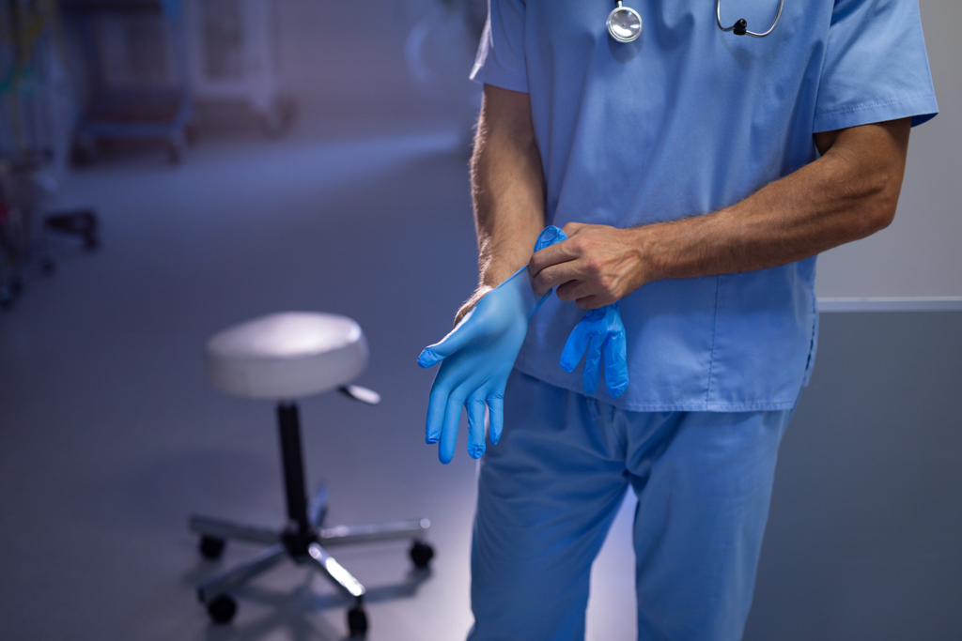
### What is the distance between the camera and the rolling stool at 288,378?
219cm

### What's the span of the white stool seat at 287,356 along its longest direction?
29cm

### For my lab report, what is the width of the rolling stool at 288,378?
44cm

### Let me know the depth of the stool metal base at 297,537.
233cm

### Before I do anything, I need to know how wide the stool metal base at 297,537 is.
46cm

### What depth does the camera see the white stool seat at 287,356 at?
220cm

